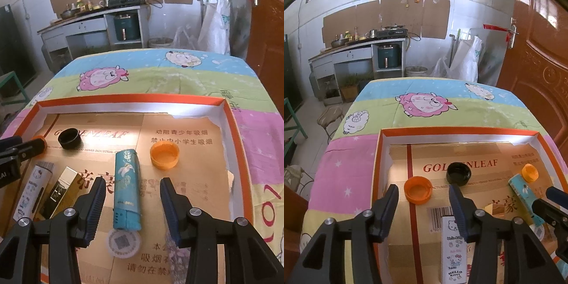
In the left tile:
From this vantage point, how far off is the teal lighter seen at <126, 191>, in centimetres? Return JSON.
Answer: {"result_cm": 13.2}
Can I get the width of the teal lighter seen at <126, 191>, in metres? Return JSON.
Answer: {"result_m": 0.023}
